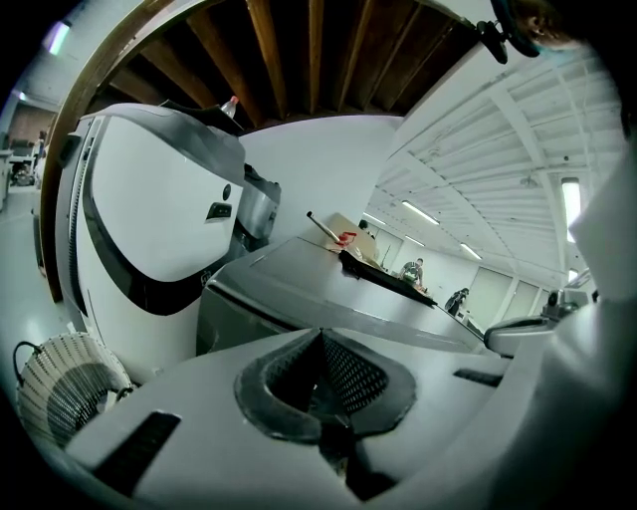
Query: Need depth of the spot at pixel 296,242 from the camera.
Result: The spot at pixel 296,242 sits about 0.48 metres away.
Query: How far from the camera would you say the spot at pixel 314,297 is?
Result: The depth is 0.16 metres.
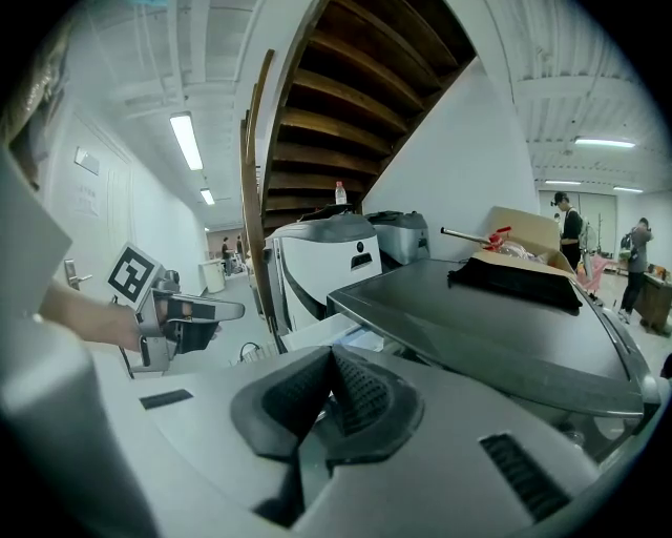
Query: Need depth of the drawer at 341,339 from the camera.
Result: The drawer at 341,339 sits about 0.31 metres away.
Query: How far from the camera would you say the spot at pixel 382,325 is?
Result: The depth is 0.24 metres.
